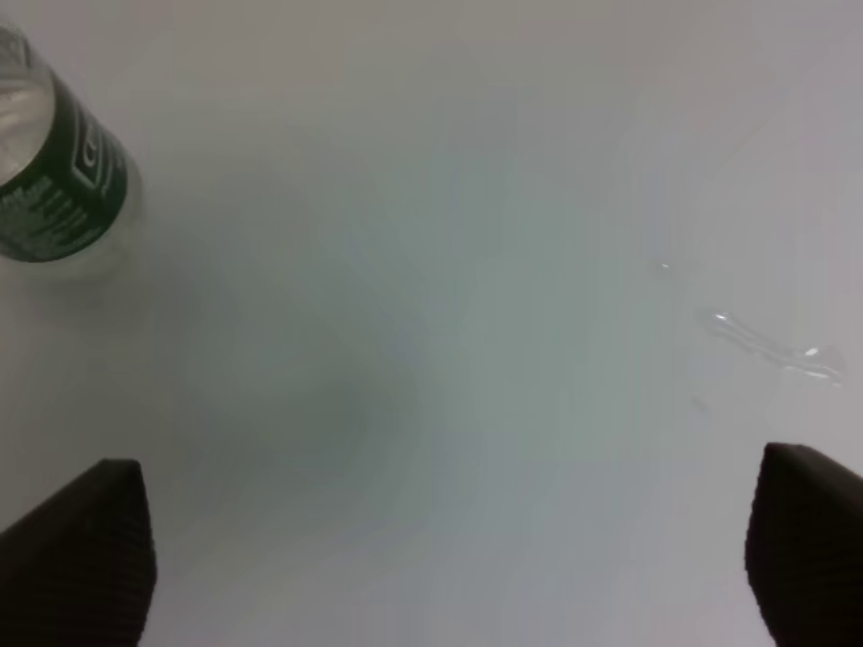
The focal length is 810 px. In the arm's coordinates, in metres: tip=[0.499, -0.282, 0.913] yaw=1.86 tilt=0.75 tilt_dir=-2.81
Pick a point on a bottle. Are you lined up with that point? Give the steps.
Bottle: pixel (70, 182)
Spot straight below the gripper: (462, 592)
Offset right in the image ≈ -0.117 m
Offset up in the image ≈ 0.117 m
Image right, in the arm's axes = (cos(yaw), sin(yaw)) = (cos(1.86), sin(1.86)) = (-0.285, 0.958)
Image up, in the arm's axes = (-sin(yaw), cos(yaw)) = (-0.958, -0.285)
Move = offset right * image right + offset up * image up = -0.117 * (-0.285, 0.958) + 0.117 * (-0.958, -0.285) = (-0.079, -0.145) m
Goal = tip + move = (0.499, -0.282) + (-0.079, -0.145) = (0.420, -0.427) m
Distance to move = sqrt((-0.079)^2 + (-0.145)^2) = 0.165 m
Lined up (within 0.02 m)? 0.165 >= 0.02, so no
